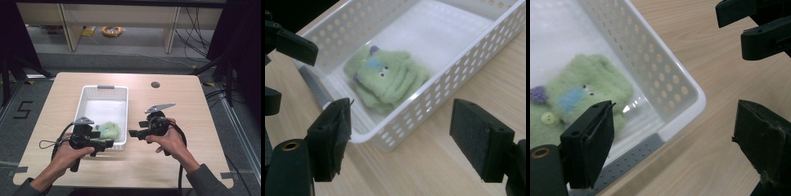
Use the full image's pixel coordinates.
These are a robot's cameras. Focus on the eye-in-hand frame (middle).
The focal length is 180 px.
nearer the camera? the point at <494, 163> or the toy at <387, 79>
The point at <494, 163>.
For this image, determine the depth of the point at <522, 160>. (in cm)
6.3 cm.
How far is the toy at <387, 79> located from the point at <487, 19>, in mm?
197 mm.
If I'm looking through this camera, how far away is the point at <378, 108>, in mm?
239 mm.
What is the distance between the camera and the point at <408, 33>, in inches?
12.7 in.
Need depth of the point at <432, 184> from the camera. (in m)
0.196 m.
